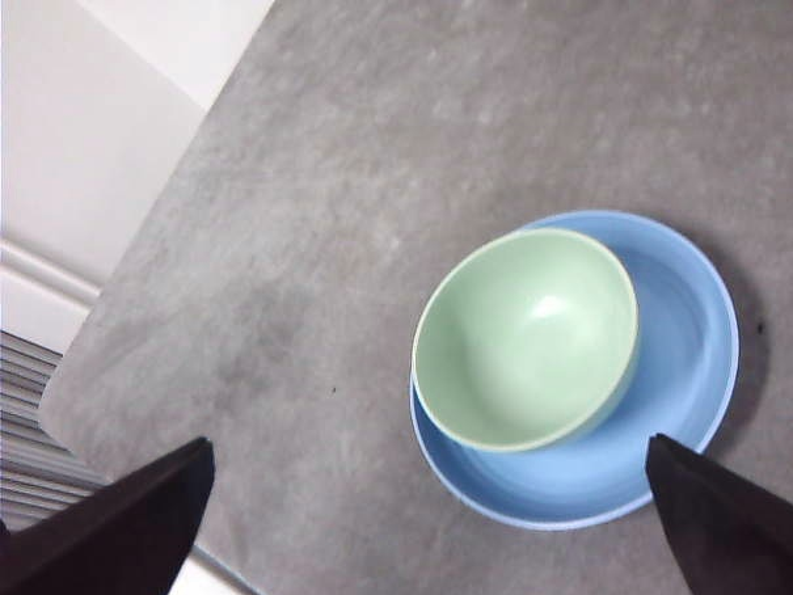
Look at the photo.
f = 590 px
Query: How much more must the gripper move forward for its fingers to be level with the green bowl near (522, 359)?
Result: approx. 242 millimeters
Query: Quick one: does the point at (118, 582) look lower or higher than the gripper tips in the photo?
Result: lower
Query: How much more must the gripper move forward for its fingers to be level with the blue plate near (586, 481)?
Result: approx. 166 millimeters
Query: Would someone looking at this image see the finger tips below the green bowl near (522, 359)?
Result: yes
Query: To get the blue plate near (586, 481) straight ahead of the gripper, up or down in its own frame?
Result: down
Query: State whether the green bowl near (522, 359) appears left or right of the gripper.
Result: right
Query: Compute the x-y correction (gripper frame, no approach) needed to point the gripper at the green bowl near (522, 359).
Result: 60 millimeters right and 95 millimeters down
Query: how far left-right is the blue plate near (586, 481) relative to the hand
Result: 85 millimeters right
